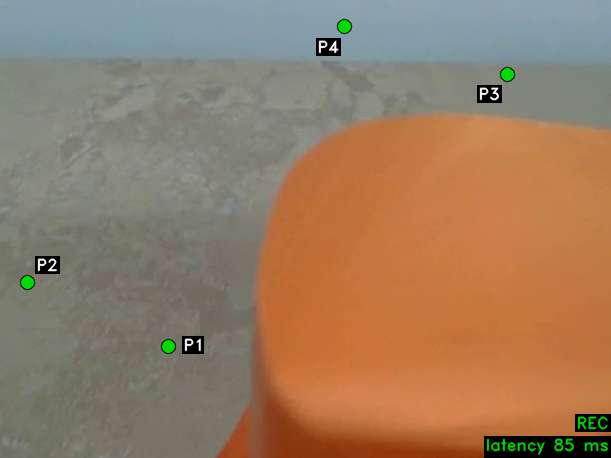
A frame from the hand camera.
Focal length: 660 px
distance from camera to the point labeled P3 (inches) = 24.1
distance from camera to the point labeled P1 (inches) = 11.8
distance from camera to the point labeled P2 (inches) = 11.9
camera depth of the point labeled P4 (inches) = 21.7
